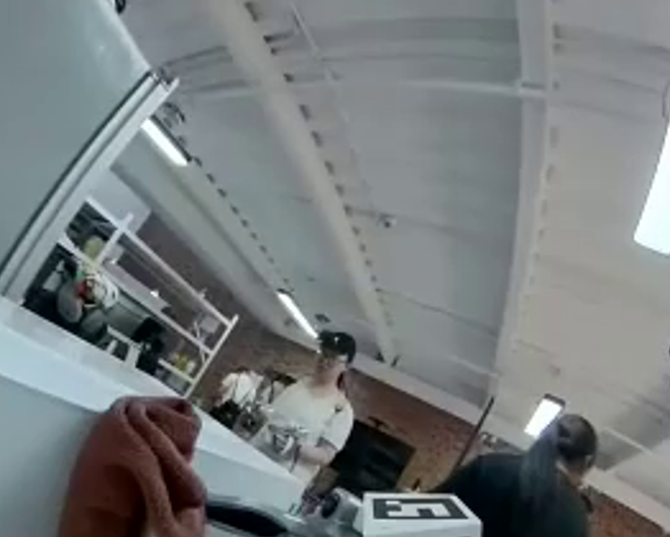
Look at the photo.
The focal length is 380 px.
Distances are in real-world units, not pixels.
What's the distance between point (517, 264) and point (433, 315)? Use a full sentence.
Point (517, 264) and point (433, 315) sit about 1.51 meters from each other.

Locate the cloth with one point.
(118, 515)

Distance of point (113, 195) from the lens? Use a full sentence.
The estimated depth of point (113, 195) from the camera is 3.97 meters.

